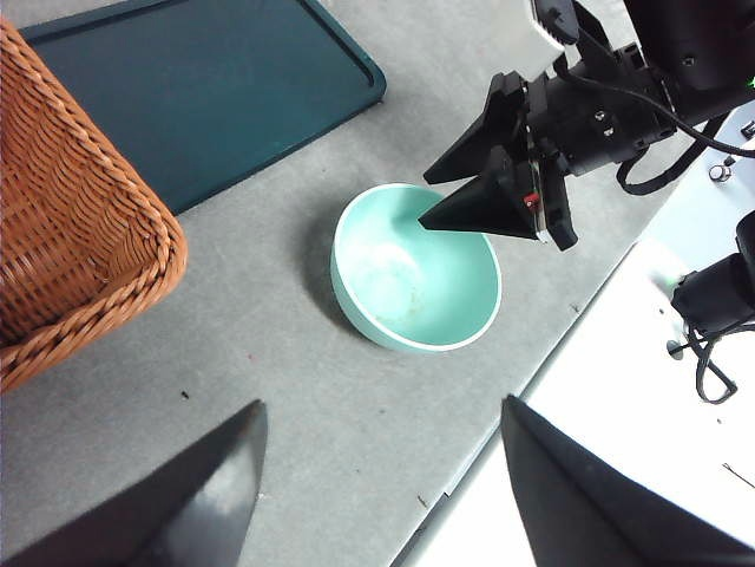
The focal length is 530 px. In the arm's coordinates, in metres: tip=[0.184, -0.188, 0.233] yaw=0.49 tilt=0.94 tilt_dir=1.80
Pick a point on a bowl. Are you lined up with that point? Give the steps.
Bowl: pixel (415, 278)
Going straight down, the gripper lands at: (258, 526)
Gap right in the picture ~ 0.096 m
Gap up in the picture ~ 0.176 m
Picture right, in the arm's axes = (cos(yaw), sin(yaw)) = (cos(0.49), sin(0.49)) = (0.882, 0.471)
Picture up, in the arm's axes = (-sin(yaw), cos(yaw)) = (-0.471, 0.882)
Move = gap right * picture right + gap up * picture up = 0.096 * (0.882, 0.471) + 0.176 * (-0.471, 0.882) = (0.002, 0.200) m
Target = tip + move = (0.184, -0.188) + (0.002, 0.200) = (0.186, 0.012) m
Length of the move = sqrt(0.002**2 + 0.200**2) = 0.200 m
Lined up (within 0.02 m)? 0.200 >= 0.02, so no
